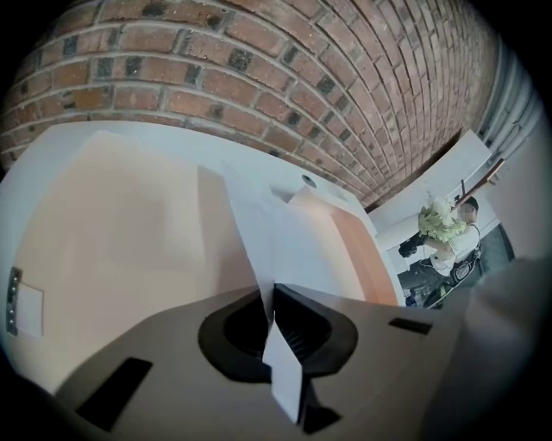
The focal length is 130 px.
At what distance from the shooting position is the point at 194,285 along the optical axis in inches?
4.26

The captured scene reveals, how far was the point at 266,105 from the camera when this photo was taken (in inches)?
9.28

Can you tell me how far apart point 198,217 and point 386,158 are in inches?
32.84

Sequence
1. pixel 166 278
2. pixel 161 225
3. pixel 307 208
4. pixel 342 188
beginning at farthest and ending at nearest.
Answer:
pixel 342 188, pixel 307 208, pixel 161 225, pixel 166 278

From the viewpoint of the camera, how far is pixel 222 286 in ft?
0.401

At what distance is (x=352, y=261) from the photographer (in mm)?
275

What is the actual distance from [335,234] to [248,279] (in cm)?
23.5

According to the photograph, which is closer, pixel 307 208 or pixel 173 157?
pixel 173 157

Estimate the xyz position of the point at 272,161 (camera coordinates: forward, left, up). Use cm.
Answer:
(32.4, 0.5, 15.4)

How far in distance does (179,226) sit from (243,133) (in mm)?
270

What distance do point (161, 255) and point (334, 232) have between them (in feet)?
1.065

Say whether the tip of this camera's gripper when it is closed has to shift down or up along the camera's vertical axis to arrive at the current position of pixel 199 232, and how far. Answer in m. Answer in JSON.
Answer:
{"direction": "up", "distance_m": 0.039}

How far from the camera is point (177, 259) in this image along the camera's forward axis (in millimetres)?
111

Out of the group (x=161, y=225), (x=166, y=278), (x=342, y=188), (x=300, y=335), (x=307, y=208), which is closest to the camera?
(x=300, y=335)

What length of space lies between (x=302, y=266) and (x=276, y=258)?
1.89 inches

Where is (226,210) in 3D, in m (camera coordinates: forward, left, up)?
(0.173, 0.065, 0.013)

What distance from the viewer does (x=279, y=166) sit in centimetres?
33.2

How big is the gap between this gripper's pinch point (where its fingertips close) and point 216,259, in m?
0.076

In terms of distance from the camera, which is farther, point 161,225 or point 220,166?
point 220,166

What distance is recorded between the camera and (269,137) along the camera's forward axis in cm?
31.1

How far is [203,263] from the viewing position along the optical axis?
0.123m

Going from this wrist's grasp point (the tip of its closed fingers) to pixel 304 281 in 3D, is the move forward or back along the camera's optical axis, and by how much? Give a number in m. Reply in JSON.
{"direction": "forward", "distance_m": 0.068}

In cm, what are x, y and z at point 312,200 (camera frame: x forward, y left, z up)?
(24.5, -7.5, 3.9)

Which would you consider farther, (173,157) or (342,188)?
(342,188)

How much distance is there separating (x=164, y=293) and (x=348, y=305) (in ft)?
0.487

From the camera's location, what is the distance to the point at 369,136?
1.234 ft

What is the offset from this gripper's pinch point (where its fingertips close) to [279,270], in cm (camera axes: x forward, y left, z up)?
(5.5, 0.1, -1.3)
